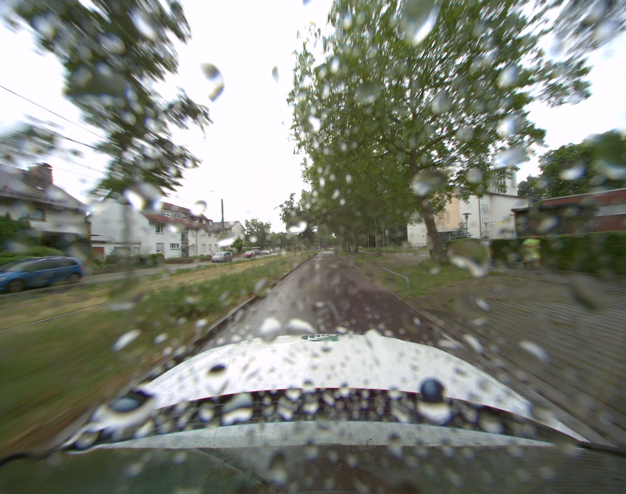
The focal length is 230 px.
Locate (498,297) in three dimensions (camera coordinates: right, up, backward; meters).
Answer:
(4.68, -1.31, -6.03)

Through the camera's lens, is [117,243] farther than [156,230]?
No

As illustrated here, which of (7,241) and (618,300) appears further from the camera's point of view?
(7,241)

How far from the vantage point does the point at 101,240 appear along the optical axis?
1311 inches

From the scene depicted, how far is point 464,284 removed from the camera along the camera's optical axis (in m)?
8.04

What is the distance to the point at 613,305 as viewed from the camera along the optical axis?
476 cm

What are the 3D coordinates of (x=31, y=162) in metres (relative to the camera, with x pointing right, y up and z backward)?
(-4.11, 1.18, -3.36)

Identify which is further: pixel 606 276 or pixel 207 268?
pixel 207 268

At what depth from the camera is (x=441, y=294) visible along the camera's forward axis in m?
6.84

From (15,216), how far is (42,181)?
24.6 ft

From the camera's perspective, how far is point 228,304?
19.2 ft

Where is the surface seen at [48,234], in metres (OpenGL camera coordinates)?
(-22.45, 0.91, -19.54)

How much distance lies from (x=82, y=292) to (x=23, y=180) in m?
22.3

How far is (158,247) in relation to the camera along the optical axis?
34.9m

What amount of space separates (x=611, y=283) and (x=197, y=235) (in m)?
49.9

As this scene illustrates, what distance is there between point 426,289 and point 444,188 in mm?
9810

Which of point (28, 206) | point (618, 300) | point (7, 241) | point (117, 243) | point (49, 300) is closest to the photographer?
point (618, 300)

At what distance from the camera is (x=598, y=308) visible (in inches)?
184

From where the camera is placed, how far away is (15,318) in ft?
19.3

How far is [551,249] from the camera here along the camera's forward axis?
9733 millimetres

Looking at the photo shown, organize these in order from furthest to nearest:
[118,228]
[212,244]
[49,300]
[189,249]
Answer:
[212,244]
[189,249]
[118,228]
[49,300]

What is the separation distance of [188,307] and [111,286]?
10354mm

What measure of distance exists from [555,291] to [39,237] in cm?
3034
